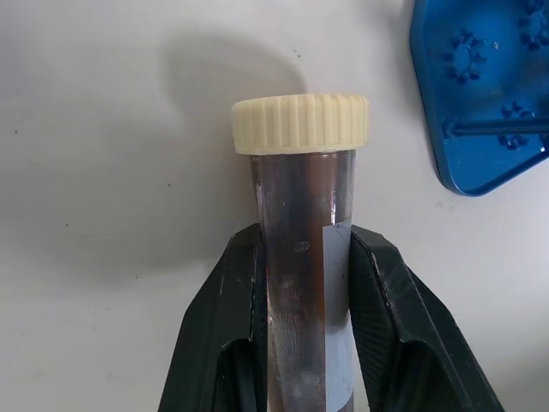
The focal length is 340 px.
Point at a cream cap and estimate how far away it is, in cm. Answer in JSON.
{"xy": [298, 124], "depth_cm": 7.3}
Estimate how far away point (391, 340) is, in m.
0.06
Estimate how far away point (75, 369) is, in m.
0.10
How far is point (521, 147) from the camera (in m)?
0.13
